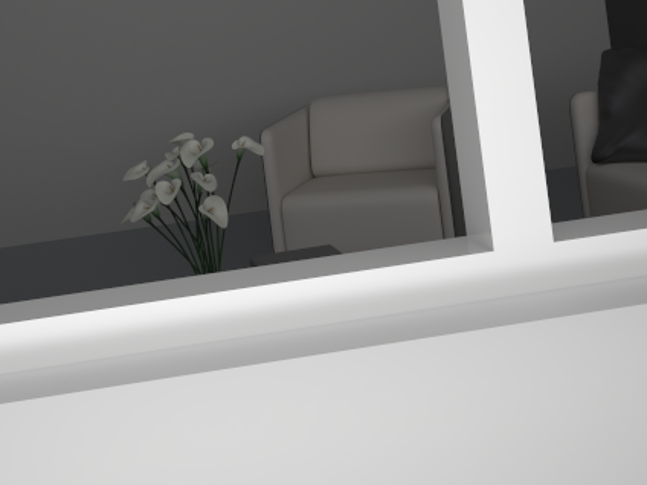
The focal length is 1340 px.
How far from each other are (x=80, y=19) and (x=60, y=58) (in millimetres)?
241

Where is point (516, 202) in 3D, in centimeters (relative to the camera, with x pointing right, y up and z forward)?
(25, 5, 179)

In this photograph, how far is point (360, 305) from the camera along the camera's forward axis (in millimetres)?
1770

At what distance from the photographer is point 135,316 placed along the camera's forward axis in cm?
171

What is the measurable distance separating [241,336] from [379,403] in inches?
17.6

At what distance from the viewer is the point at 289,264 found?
1.84 metres

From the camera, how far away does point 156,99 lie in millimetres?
7319

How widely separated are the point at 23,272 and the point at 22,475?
4.68 m

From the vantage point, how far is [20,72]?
23.4 feet

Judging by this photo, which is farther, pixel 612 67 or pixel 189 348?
pixel 612 67

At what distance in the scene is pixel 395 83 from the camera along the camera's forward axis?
24.9ft

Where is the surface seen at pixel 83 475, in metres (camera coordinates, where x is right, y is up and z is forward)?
(-0.35, -0.34, 2.06)

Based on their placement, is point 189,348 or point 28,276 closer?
point 189,348

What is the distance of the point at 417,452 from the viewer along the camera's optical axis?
2.16 metres

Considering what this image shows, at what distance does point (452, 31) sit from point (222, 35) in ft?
18.5

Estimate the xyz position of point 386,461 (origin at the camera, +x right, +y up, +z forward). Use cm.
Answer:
(9, -32, 215)

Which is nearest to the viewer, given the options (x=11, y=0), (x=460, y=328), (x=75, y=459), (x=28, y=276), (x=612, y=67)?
(x=460, y=328)

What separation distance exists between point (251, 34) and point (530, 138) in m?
5.71

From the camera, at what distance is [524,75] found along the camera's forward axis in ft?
5.78

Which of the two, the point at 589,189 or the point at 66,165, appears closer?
the point at 589,189

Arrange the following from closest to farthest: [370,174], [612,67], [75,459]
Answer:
[75,459]
[612,67]
[370,174]

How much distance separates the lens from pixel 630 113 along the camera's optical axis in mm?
5541

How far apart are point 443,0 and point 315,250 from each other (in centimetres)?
309
